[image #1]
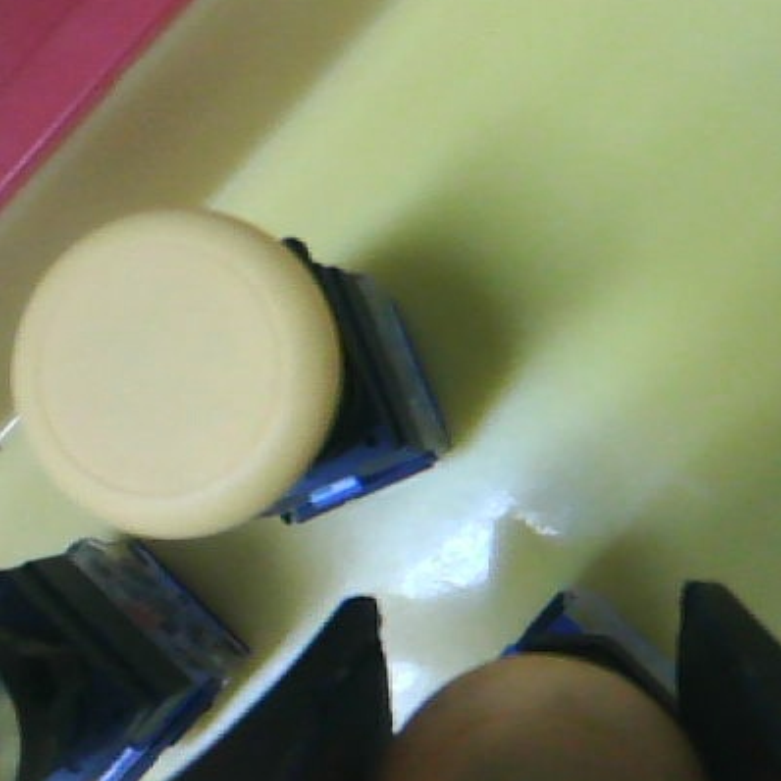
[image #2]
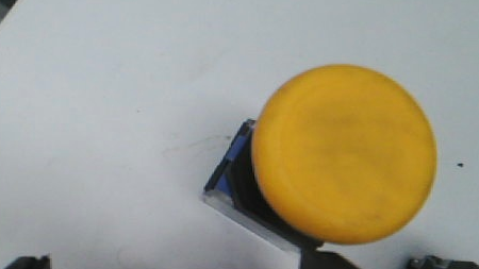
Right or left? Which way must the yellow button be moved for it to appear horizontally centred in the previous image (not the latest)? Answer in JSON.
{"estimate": "right"}

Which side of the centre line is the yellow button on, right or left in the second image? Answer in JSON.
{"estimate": "right"}

